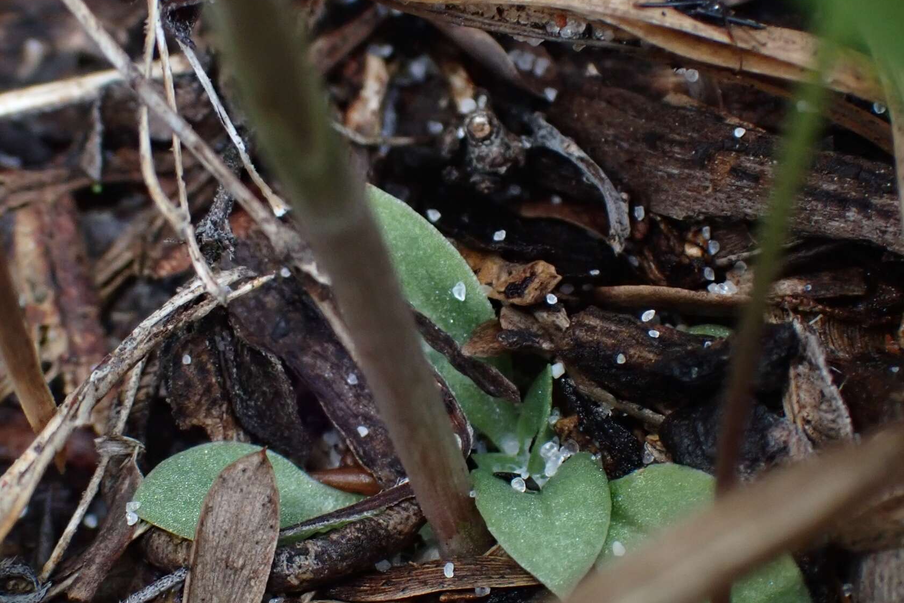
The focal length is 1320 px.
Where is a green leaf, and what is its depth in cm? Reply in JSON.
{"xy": [443, 305], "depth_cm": 7.0}
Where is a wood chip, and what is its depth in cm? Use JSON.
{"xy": [230, 562], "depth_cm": 6.4}
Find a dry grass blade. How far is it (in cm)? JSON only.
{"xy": [33, 470], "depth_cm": 6.0}
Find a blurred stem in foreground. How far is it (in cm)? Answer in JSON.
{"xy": [761, 288], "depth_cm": 4.7}
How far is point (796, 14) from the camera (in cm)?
7.1
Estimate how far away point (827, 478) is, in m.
0.04
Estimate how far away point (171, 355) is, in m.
0.07
